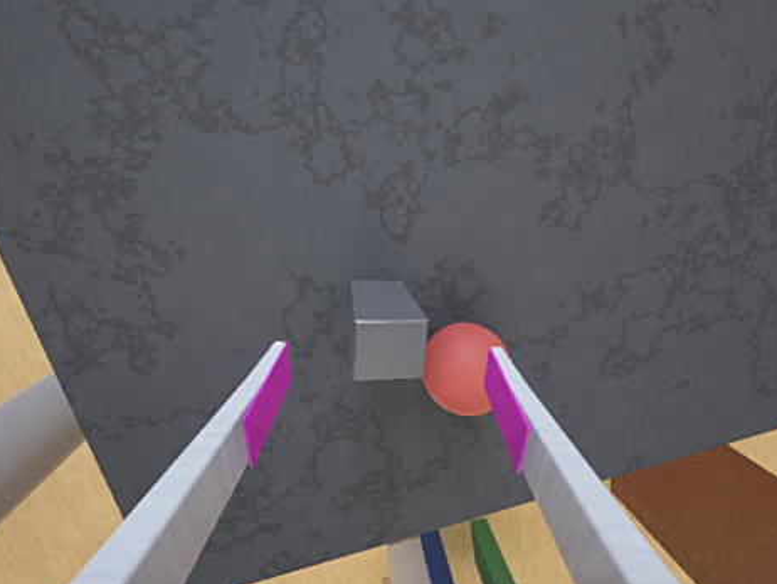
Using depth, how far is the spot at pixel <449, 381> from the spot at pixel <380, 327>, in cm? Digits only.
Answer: 6.5
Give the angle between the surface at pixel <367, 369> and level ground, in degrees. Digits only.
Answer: 0
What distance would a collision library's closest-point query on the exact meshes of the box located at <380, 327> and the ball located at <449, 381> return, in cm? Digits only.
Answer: 1.6
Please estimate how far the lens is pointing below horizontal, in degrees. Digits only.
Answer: 71
